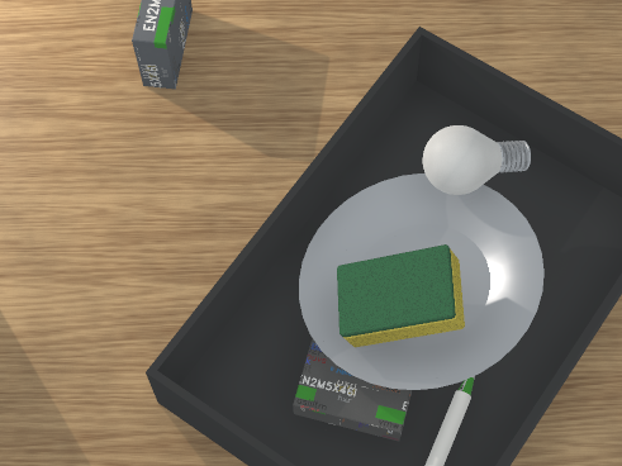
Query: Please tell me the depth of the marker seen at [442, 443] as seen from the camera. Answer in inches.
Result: around 38.4 in
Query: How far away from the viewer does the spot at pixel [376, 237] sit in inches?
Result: around 41.1 in
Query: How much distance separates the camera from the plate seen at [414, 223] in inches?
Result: around 41.1 in
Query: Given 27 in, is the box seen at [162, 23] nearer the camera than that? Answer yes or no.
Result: no
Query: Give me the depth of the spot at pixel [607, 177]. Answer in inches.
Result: around 42.1 in
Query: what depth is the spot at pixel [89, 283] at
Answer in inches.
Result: around 41.6 in
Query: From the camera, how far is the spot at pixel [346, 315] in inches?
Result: around 38.1 in
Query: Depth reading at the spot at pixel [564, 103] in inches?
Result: around 44.3 in
